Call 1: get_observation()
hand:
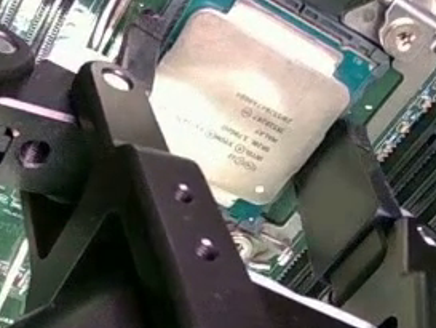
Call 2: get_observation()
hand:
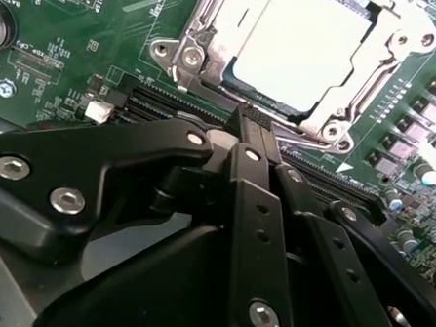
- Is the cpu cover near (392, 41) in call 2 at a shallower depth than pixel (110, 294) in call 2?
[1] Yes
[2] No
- [2]
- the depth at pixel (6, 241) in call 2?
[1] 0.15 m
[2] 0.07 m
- [2]
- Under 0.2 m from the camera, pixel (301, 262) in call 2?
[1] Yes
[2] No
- [1]
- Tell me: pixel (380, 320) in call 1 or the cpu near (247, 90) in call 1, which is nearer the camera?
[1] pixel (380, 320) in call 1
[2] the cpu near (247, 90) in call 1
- [1]
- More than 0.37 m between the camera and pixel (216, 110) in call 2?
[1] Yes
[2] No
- [2]
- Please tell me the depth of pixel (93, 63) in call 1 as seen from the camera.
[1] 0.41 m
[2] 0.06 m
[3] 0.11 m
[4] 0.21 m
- [3]
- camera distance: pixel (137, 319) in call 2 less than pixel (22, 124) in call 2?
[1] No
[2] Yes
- [2]
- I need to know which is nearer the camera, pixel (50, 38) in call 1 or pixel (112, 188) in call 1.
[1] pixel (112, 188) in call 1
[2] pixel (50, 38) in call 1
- [1]
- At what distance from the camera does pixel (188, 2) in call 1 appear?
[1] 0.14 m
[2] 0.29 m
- [1]
